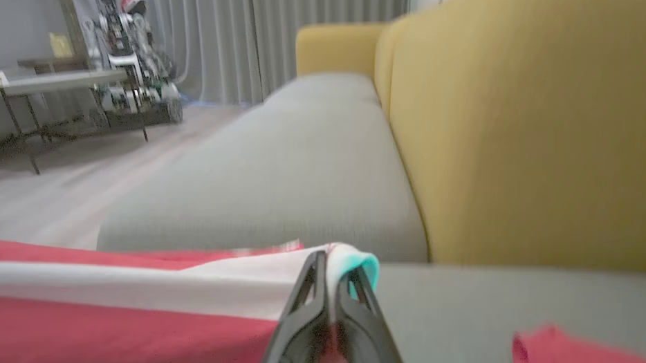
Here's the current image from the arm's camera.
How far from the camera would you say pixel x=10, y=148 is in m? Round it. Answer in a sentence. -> The estimated depth of pixel x=10, y=148 from the camera is 2.3 metres.
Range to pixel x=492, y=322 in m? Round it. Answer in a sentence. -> The distance from the camera to pixel x=492, y=322 is 0.3 metres.
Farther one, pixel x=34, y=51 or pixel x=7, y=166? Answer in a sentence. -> For pixel x=34, y=51 versus pixel x=7, y=166, the deeper object is pixel x=34, y=51.
